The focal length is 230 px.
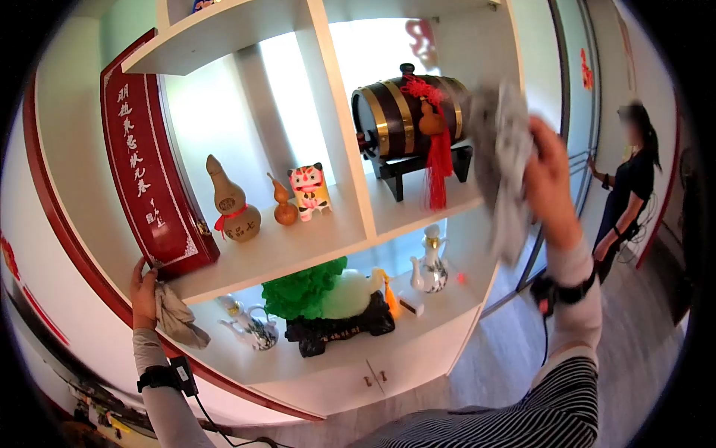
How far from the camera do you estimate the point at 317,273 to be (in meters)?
0.487

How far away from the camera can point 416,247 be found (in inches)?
30.00

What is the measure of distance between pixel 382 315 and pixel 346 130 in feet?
1.667

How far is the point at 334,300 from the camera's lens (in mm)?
512

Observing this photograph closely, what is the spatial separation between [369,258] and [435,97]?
527 mm

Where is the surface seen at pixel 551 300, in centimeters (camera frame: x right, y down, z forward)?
(27.0, 10.0, 20.8)

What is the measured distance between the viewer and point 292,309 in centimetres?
48.3

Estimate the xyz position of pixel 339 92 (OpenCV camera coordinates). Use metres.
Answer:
(-0.012, -0.151, 0.227)

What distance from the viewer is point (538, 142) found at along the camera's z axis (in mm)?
159

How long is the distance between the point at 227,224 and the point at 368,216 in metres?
0.264

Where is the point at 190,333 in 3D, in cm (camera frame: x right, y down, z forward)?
(-29.8, 19.9, 31.6)

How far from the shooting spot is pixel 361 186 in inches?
11.83

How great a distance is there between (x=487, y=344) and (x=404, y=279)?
1093 mm

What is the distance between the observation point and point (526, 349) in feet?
3.463

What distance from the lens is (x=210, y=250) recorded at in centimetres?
37.7

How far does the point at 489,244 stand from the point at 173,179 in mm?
498

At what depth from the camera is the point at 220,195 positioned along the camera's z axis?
14.31 inches
